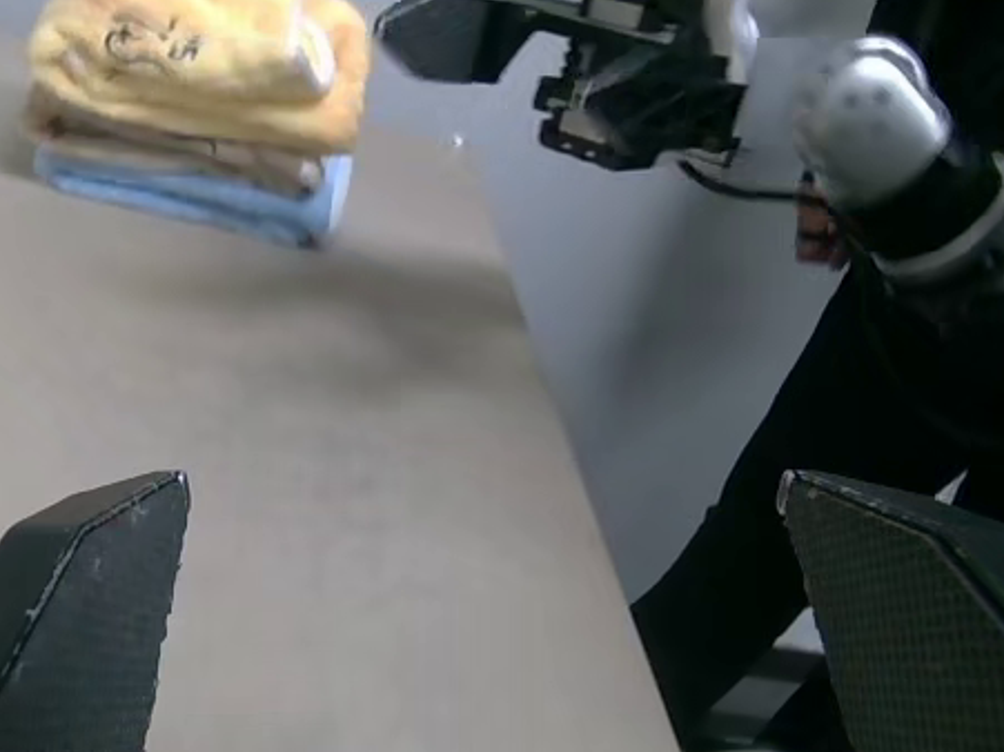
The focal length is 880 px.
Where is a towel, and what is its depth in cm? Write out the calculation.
Pixel: (190, 196)
Edge pixels: (77, 194), (344, 202)
Size in the image = √((344 − 77)² + (202 − 194)²) = 267 px
True size ≈ 14.7 cm
Depth = focal length × true size / size in the image = 880 × 14.7 / 267 = 48.4 cm
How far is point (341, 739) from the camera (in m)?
0.23
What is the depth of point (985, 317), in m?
0.35
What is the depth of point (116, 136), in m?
0.47
